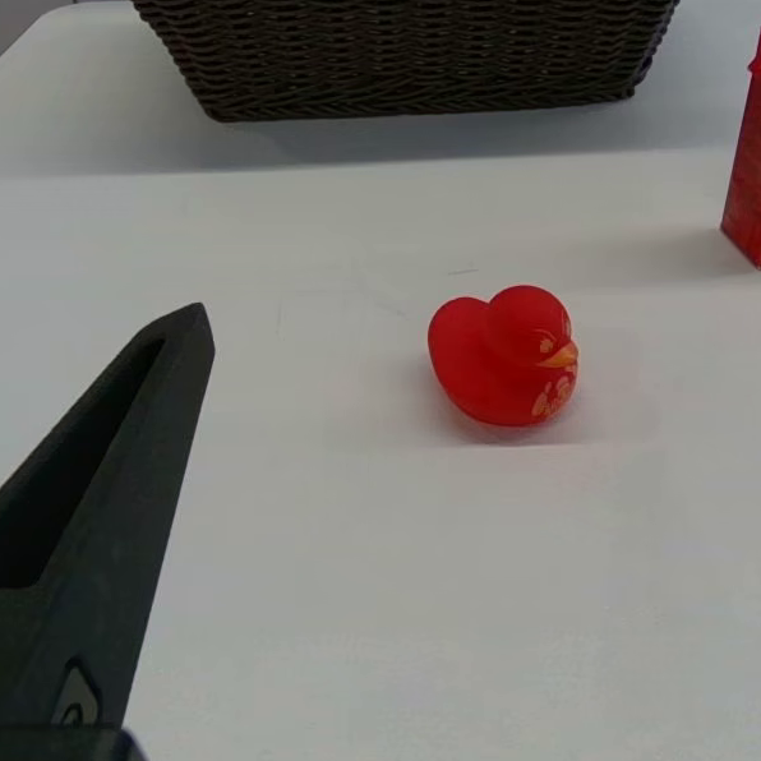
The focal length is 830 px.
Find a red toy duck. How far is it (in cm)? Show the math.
Pixel: (504, 355)
Opposite edges: (436, 375), (576, 345)
Apparent size = √((576 − 436)² + (375 − 345)²) = 143 px
Real size ≈ 4.4 cm
Depth = focal length × real size ÷ apparent size = 830 × 4.4 ÷ 143 = 25.5 cm
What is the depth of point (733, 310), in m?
0.304
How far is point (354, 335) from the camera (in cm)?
29.8
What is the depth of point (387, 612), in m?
0.213
